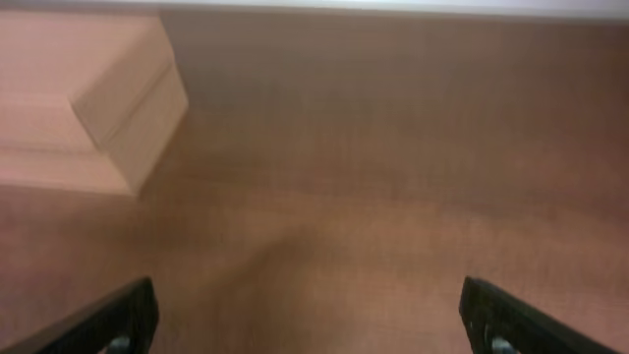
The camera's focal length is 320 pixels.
what is distance of the spot at (179, 165) to the camera
=> 11.8 inches
Find the distance between the spot at (73, 187) and the spot at (17, 97).
=> 4.0 inches
the depth at the spot at (17, 97)?
=> 8.1 inches
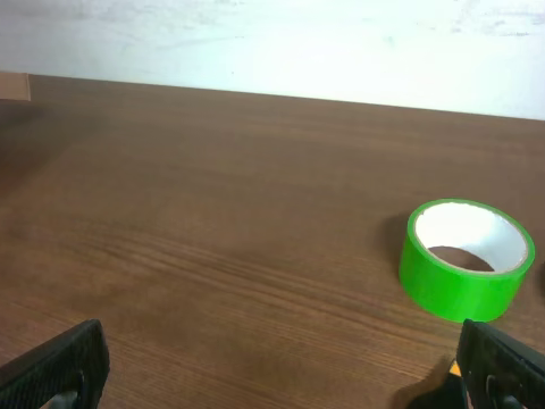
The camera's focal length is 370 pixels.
what is distance of the spot at (290, 213) to the camera
=> 15.2 inches
Find the distance between the spot at (161, 40) and the spot at (383, 147).
=> 17.7 inches
the depth at the spot at (177, 168)?
=> 18.7 inches
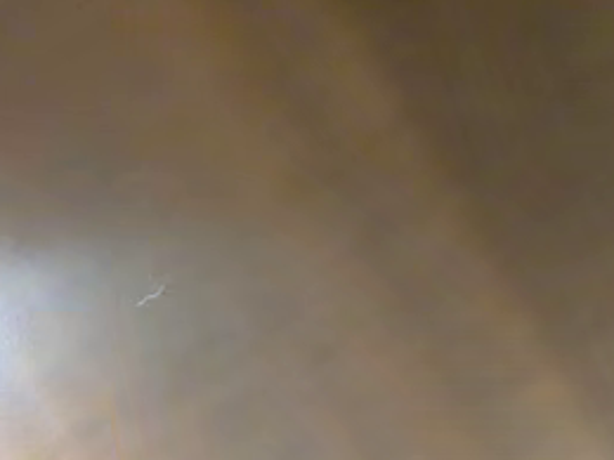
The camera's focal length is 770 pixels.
what is distance of the spot at (577, 376) to the camera
=> 11.1 inches
Find the distance between the spot at (183, 55) and the spot at (1, 300).
=> 5.4 inches
the depth at the spot at (183, 55)?
=> 12.7 inches
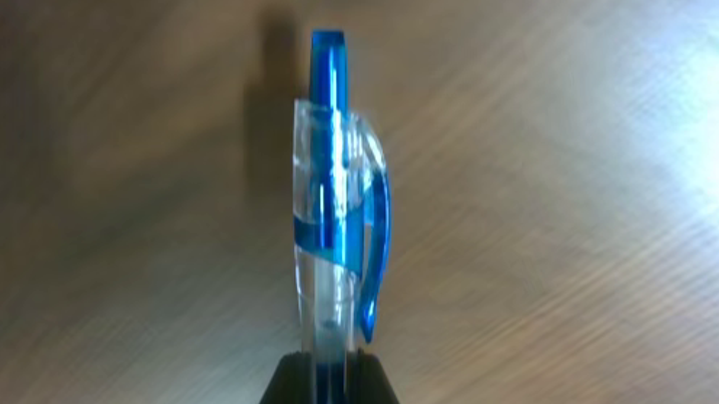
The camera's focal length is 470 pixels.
what is distance of the spot at (631, 158) to the camera
=> 3.5 inches
Find the distance between the spot at (686, 47) and the spot at (631, 158).
=> 0.8 inches
the depth at the spot at (163, 251)?
=> 4.0 inches
